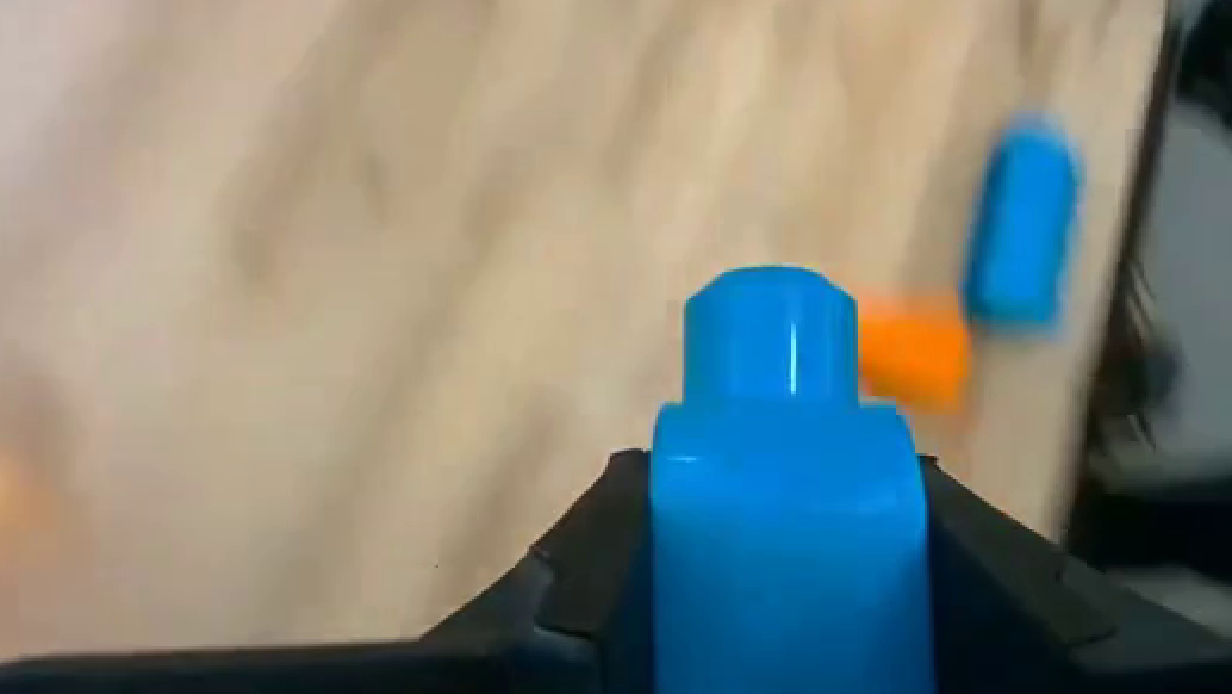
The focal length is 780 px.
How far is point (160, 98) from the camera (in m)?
0.41
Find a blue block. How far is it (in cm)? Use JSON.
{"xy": [792, 618], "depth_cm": 8.3}
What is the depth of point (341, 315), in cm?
40.4
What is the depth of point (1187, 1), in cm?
57.9
